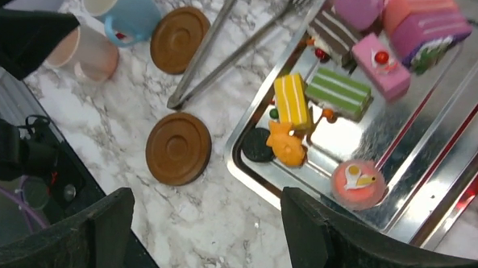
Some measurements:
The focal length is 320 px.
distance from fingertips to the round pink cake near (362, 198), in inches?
9
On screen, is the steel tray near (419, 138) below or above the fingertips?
above
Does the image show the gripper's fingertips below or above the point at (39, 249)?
above
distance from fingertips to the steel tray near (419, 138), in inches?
11
